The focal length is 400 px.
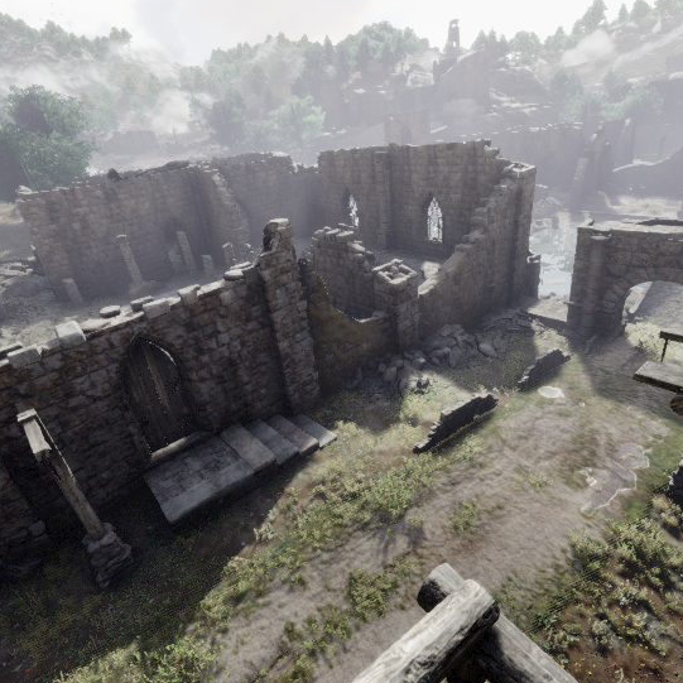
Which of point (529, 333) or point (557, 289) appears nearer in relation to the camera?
point (529, 333)

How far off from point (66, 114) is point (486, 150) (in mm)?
44438

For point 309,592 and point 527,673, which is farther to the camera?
point 309,592

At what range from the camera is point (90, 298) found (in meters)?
27.1

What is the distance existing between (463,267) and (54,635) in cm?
1895

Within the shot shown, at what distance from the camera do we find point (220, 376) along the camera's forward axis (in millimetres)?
13077

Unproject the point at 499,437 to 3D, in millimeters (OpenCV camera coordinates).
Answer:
(5138, 3082, 12957)

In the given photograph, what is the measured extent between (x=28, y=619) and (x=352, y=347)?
38.1 feet

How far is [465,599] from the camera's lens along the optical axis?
3.79 m

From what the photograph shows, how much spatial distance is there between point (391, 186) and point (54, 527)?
25.0m

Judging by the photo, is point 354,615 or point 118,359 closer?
point 354,615

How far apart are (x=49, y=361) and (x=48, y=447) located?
8.54 feet

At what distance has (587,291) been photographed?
1854 centimetres

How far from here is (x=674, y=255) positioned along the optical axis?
51.7 ft

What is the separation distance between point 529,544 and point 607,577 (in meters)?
1.66

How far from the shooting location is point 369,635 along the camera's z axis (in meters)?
8.29

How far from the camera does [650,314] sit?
2458cm

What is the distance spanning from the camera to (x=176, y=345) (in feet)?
38.7

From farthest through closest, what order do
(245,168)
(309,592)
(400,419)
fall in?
(245,168)
(400,419)
(309,592)

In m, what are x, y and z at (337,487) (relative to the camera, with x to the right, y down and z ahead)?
(-0.08, 4.25, 12.02)

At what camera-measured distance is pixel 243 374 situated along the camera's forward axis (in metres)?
13.6

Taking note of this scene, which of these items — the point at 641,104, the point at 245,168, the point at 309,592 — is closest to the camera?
the point at 309,592

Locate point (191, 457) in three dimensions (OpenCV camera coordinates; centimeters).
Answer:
(-460, 356, 1292)
